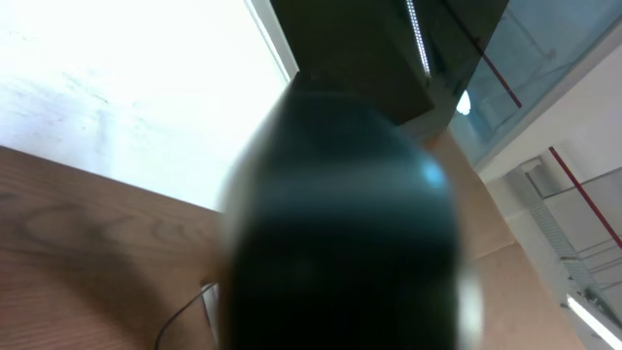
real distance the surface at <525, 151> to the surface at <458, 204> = 72.6in.
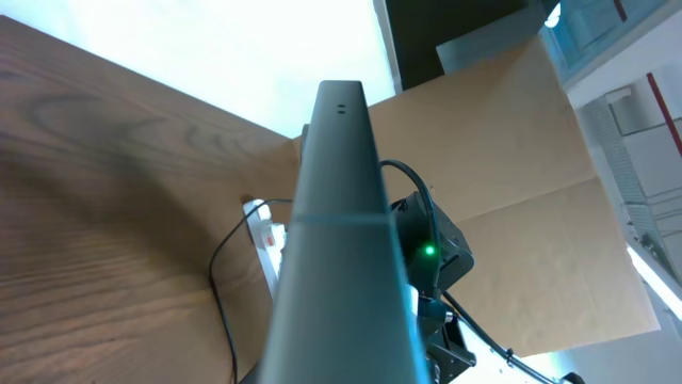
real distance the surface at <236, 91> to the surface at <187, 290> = 15.9in.
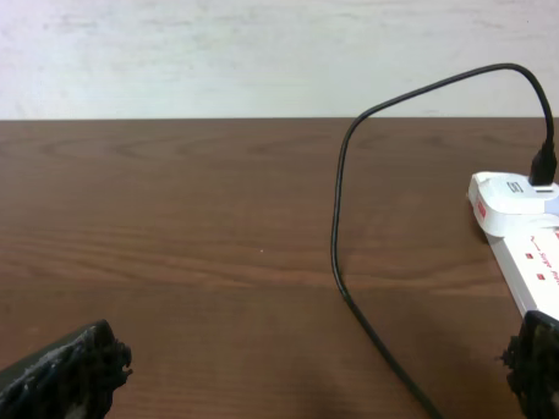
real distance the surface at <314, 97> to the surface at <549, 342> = 21.5in.
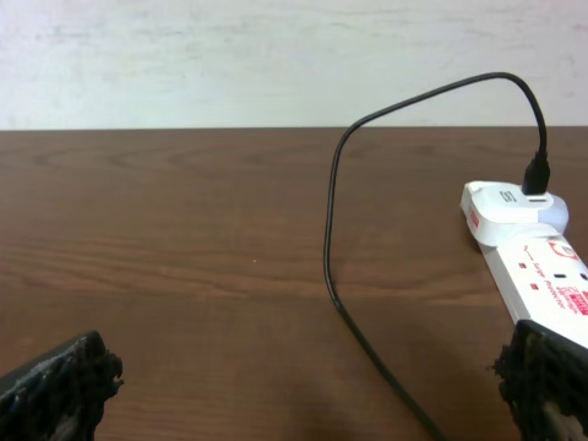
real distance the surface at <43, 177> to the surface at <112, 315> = 12.3in.
